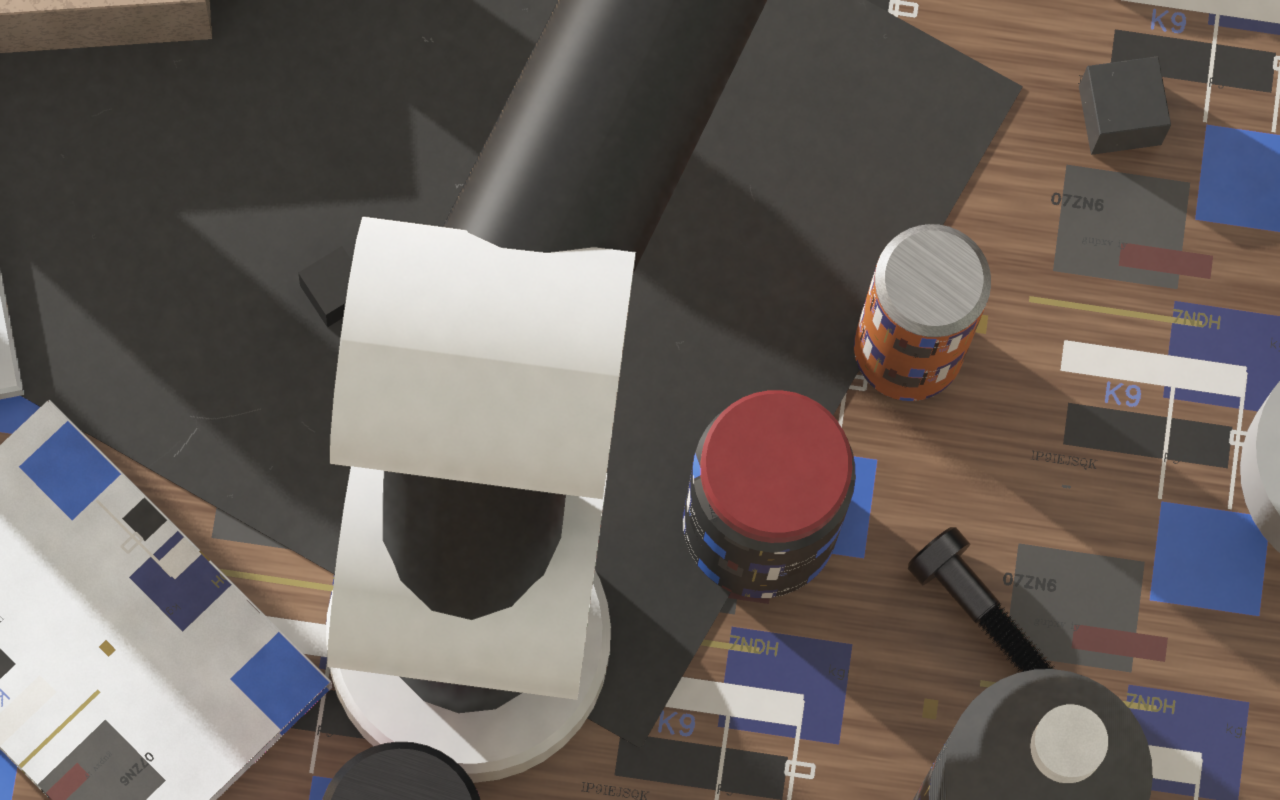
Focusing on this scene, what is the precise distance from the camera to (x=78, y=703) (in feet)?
7.44

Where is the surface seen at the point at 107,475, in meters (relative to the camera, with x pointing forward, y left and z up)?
(2.292, 0.251, -0.036)

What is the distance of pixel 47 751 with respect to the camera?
2261 millimetres

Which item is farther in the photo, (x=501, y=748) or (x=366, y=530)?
(x=501, y=748)

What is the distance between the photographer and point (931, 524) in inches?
91.32

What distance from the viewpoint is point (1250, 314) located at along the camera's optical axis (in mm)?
2349

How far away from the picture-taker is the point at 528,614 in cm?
207.5

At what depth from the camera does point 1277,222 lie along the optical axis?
236.0 centimetres

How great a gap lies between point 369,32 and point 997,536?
391 millimetres

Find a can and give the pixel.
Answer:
(921, 312)

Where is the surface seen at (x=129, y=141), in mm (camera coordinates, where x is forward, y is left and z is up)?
(2349, 247, 125)

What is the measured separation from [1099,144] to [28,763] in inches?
23.28

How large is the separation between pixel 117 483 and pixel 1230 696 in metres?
0.54

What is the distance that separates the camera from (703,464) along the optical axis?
7.170 feet

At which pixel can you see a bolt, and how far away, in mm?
(974, 597), 2289 mm

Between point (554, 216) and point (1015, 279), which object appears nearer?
point (554, 216)

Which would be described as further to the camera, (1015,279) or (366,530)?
(1015,279)

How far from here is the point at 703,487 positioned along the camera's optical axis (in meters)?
2.19

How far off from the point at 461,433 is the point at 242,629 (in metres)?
0.40
